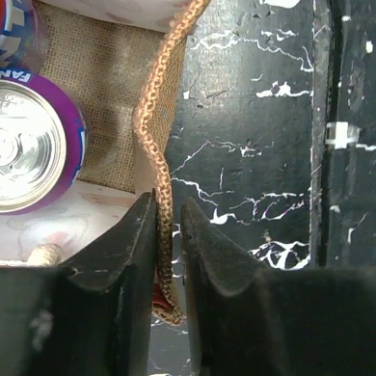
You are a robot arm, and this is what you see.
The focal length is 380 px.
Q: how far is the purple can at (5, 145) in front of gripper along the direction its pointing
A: 2.0 centimeters
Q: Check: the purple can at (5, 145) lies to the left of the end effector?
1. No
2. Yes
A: 2. Yes
